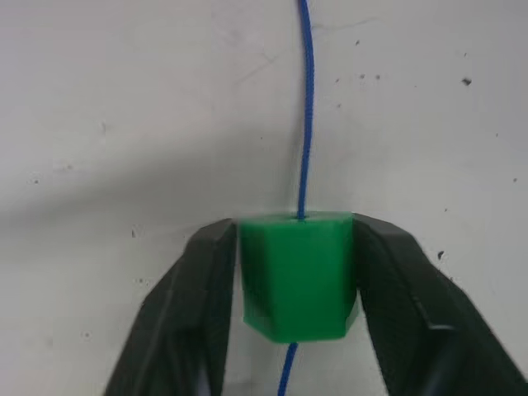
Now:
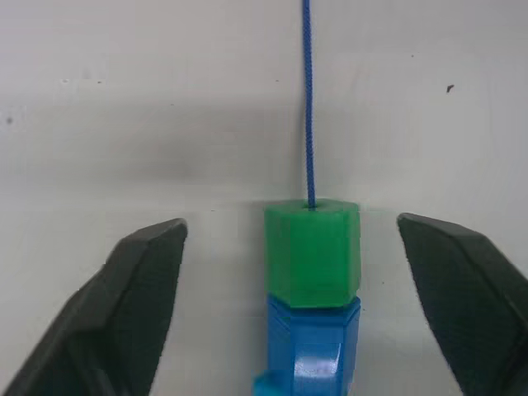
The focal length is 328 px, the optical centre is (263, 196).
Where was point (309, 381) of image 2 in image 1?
out of view
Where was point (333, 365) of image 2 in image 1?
out of view
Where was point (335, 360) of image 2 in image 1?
out of view
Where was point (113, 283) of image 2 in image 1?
on the gripper
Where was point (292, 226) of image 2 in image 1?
moved
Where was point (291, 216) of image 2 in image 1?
moved
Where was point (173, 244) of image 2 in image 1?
on the gripper
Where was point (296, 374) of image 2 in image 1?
out of view
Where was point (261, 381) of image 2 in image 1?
out of view
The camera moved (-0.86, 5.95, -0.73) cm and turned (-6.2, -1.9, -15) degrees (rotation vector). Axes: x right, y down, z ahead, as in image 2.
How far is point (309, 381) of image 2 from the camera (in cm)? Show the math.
In image 1: out of view, so can't triangulate
Estimated depth ≈ 9.9 cm
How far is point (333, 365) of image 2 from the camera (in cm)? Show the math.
In image 1: out of view, so can't triangulate
Estimated depth ≈ 9.7 cm
